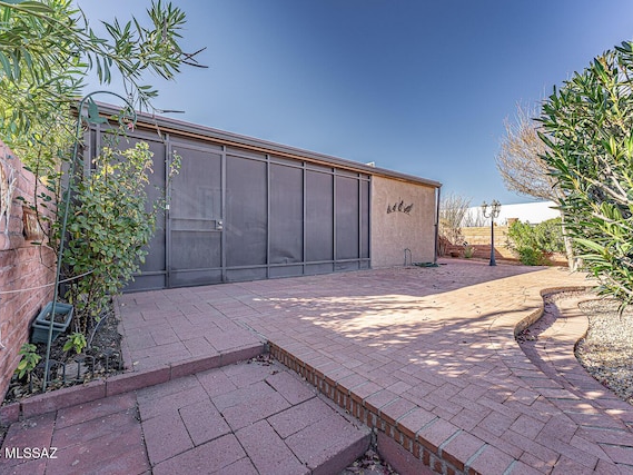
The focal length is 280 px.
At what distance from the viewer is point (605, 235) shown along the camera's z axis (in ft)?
7.39

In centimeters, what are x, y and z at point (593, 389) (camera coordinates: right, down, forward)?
(199, 110, 203)

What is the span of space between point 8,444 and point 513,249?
1349cm

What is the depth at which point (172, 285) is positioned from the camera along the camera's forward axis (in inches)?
196

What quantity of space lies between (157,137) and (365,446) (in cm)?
533

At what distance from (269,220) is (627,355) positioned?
5.48 meters

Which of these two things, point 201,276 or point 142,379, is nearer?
point 142,379

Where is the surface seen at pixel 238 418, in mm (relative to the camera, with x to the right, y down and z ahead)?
(-469, 1096, 1695)

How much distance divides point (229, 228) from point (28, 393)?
13.3 ft

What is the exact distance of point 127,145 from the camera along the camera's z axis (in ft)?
15.3

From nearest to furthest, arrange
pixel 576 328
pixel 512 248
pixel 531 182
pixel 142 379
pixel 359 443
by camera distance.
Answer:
pixel 359 443, pixel 142 379, pixel 576 328, pixel 531 182, pixel 512 248

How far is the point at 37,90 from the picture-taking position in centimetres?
194

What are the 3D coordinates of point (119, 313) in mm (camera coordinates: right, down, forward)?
(-2363, 911, 3366)

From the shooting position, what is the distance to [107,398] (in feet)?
6.14

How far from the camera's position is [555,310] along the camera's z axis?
14.4ft

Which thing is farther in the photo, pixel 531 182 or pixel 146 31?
pixel 531 182

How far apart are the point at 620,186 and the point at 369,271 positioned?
5.75 meters

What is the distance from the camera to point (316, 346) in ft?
8.08

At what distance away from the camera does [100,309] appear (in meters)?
2.44

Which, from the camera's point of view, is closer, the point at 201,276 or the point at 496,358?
the point at 496,358

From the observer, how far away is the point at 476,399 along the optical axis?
1.71 meters

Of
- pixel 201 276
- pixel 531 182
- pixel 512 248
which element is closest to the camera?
pixel 201 276

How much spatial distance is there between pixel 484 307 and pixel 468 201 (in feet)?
50.3
